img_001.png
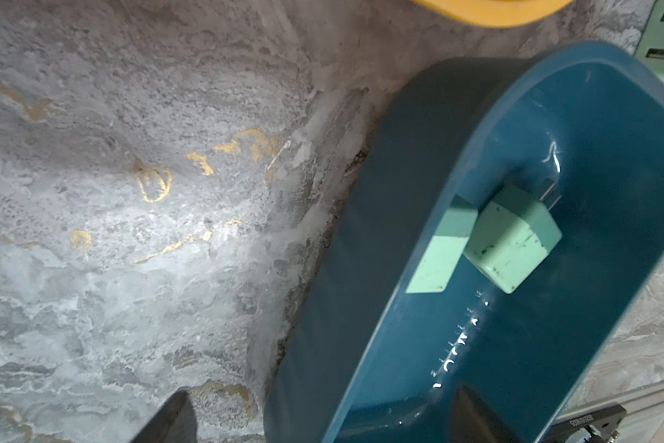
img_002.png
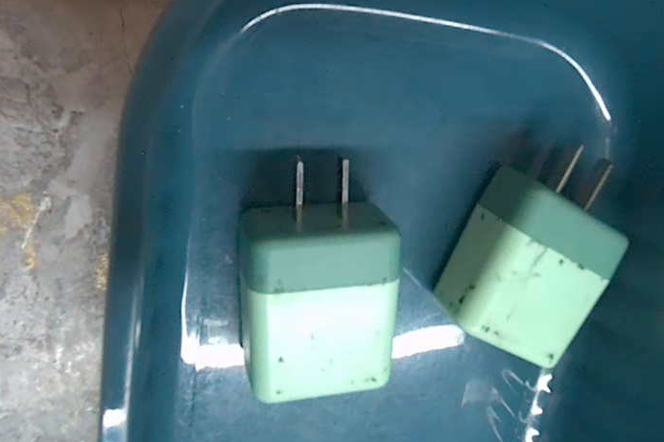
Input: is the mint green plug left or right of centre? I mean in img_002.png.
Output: right
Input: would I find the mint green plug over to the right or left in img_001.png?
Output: right
